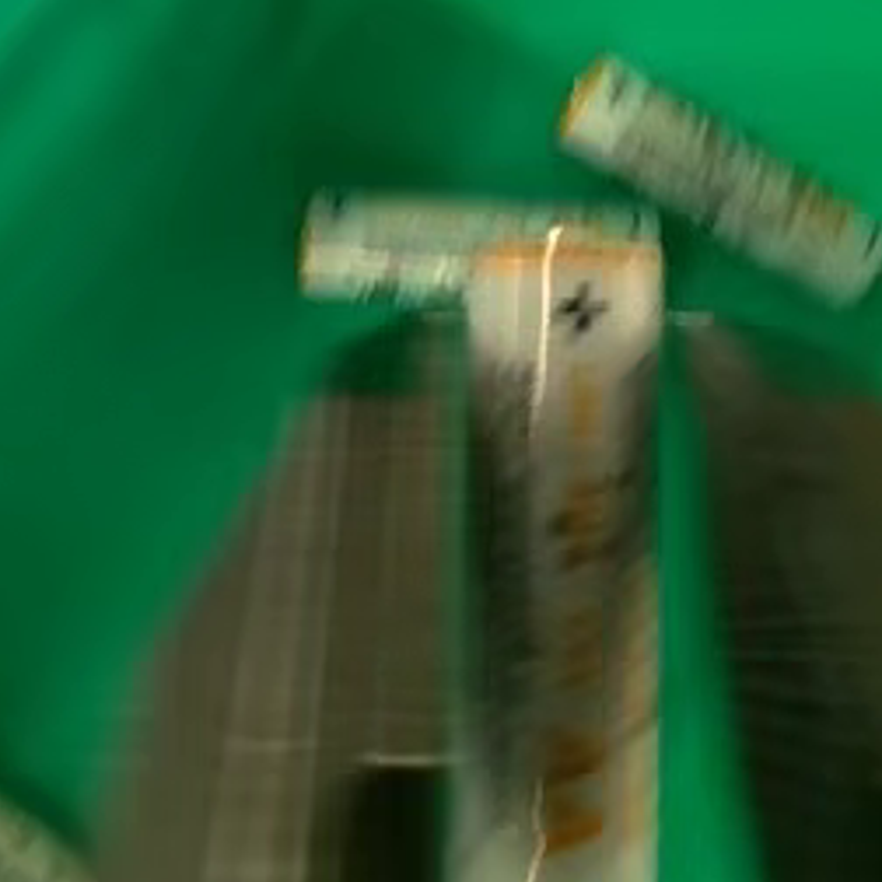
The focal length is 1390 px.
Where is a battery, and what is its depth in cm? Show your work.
Location: (670, 148)
Edge pixels: (572, 91), (878, 275)
Apparent size = sqrt((878 - 572)^2 + (275 - 91)^2) = 357 px
Physical size ≈ 5.1 cm
Depth = focal length * physical size / apparent size = 1390 * 5.1 / 357 = 19.9 cm
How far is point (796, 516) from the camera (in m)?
0.072
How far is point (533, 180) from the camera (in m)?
0.201
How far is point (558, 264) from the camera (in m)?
0.097
